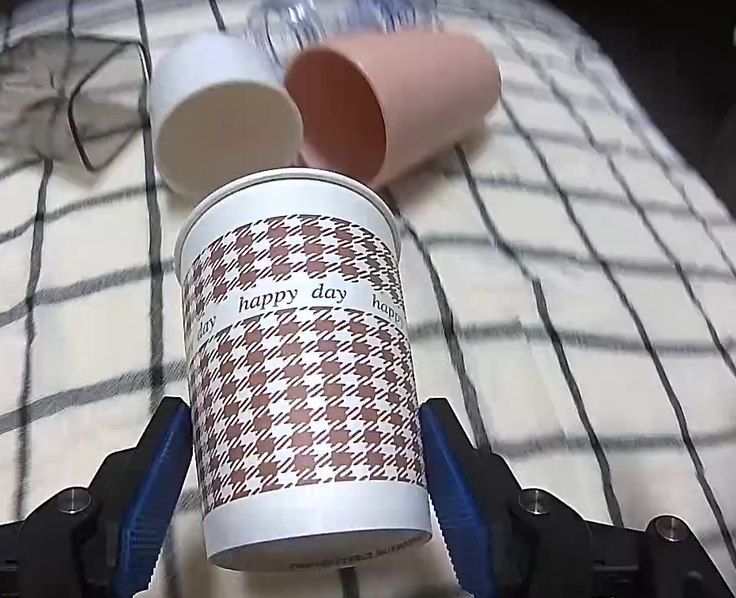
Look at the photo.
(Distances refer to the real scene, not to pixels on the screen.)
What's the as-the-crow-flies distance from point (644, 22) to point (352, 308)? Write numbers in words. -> seven hundred eighty-seven millimetres
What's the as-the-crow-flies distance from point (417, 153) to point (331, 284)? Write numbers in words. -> one hundred twenty-eight millimetres
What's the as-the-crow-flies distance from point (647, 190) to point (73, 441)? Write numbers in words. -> three hundred fifty-five millimetres
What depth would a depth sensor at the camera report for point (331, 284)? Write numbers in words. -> one hundred thirteen millimetres
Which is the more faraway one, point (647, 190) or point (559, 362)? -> point (647, 190)
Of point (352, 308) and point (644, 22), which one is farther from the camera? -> point (644, 22)
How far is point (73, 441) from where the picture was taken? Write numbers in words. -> one hundred fifty-three millimetres
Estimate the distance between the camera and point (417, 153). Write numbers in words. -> two hundred nineteen millimetres
